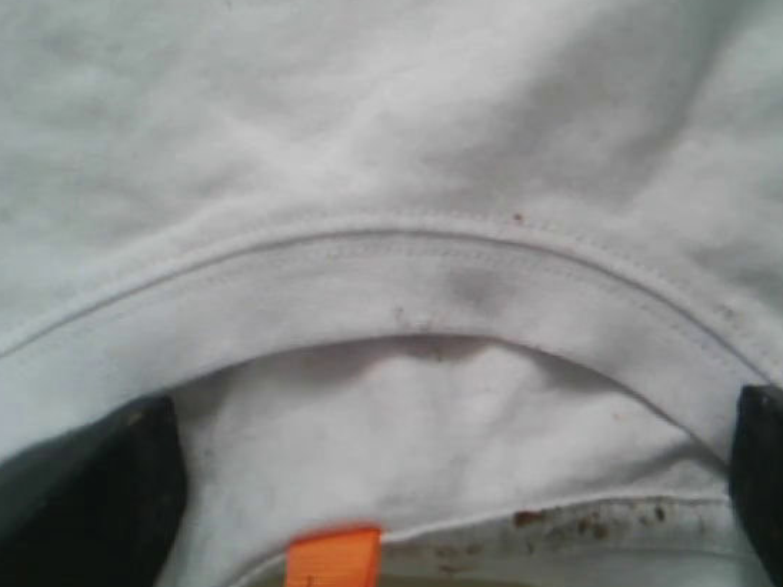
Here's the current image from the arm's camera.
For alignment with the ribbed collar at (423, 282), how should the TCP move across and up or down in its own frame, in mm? 6 mm left / 25 mm up
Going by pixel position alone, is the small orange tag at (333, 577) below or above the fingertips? below
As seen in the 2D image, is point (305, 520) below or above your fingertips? below
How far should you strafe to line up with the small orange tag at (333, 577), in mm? 19 mm left
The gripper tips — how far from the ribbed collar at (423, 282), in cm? roughly 2.8 cm
